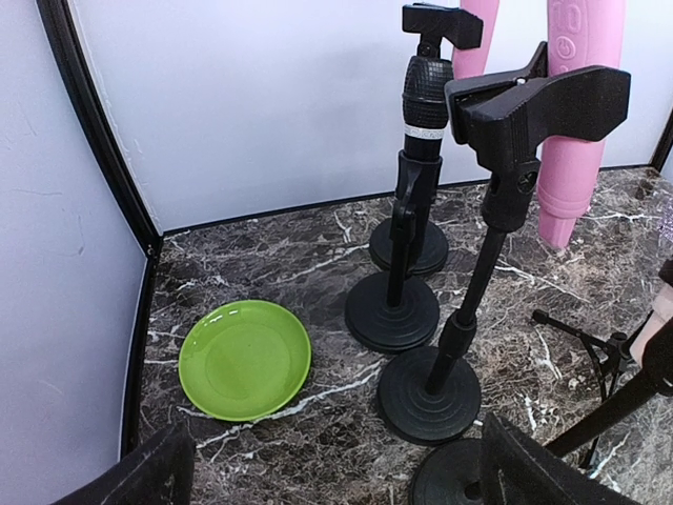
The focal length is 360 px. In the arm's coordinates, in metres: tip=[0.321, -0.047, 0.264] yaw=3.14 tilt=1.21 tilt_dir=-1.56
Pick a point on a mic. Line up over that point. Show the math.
Mic: at (585, 28)
Where the gripper would land: below the picture
Offset right in the picture ≈ 0.100 m
Offset up in the picture ≈ 0.096 m
Picture right, in the arm's axes = (cos(yaw), sin(yaw)) = (cos(3.14), sin(3.14)) = (-1.000, 0.002)
Picture up, in the arm's axes = (-sin(yaw), cos(yaw)) = (-0.002, -1.000)
Move = offset right × picture right + offset up × picture up = 0.100 × (-1.000, 0.002) + 0.096 × (-0.002, -1.000) = (-0.100, -0.096) m
Target = tip + move = (0.321, -0.047) + (-0.100, -0.096) = (0.221, -0.143) m
Distance to move = √((-0.100)² + (-0.096)²) = 0.139 m
Lined up already (within 0.02 m)? 0.139 ≥ 0.02, so no
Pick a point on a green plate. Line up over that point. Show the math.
Green plate: at (244, 365)
Where the gripper would land: below the picture
Offset right in the picture ≈ -0.110 m
Offset up in the picture ≈ 0.156 m
Picture right, in the arm's axes = (cos(yaw), sin(yaw)) = (cos(3.14), sin(3.14)) = (-1.000, 0.002)
Picture up, in the arm's axes = (-sin(yaw), cos(yaw)) = (-0.002, -1.000)
Move = offset right × picture right + offset up × picture up = -0.110 × (-1.000, 0.002) + 0.156 × (-0.002, -1.000) = (0.110, -0.156) m
Target = tip + move = (0.321, -0.047) + (0.110, -0.156) = (0.431, -0.203) m
Distance to move = √(0.110² + (-0.156)²) = 0.191 m
Lined up already (within 0.02 m)? 0.191 ≥ 0.02, so no
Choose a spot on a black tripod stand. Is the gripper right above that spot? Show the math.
Black tripod stand: at (391, 307)
Where the gripper would land: below the picture
Offset right in the picture ≈ 0.057 m
Offset up in the picture ≈ 0.216 m
Picture right, in the arm's axes = (cos(yaw), sin(yaw)) = (cos(3.14), sin(3.14)) = (-1.000, 0.002)
Picture up, in the arm's axes = (-sin(yaw), cos(yaw)) = (-0.002, -1.000)
Move = offset right × picture right + offset up × picture up = 0.057 × (-1.000, 0.002) + 0.216 × (-0.002, -1.000) = (-0.057, -0.216) m
Target = tip + move = (0.321, -0.047) + (-0.057, -0.216) = (0.264, -0.263) m
Distance to move = √((-0.057)² + (-0.216)²) = 0.223 m
Lined up (within 0.02 m)? 0.223 ≥ 0.02, so no
